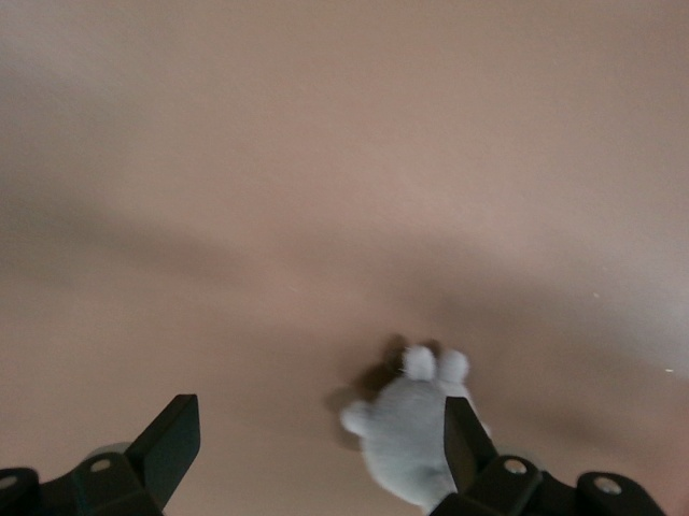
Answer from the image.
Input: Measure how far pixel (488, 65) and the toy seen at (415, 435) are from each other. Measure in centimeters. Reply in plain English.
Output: The distance of pixel (488, 65) from the toy seen at (415, 435) is about 25.9 centimetres.
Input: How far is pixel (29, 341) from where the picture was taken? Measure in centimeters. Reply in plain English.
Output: The photo places pixel (29, 341) at a depth of 26.7 centimetres.
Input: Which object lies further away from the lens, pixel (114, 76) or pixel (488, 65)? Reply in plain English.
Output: Between pixel (488, 65) and pixel (114, 76), the one that lies farther from the camera is pixel (488, 65).
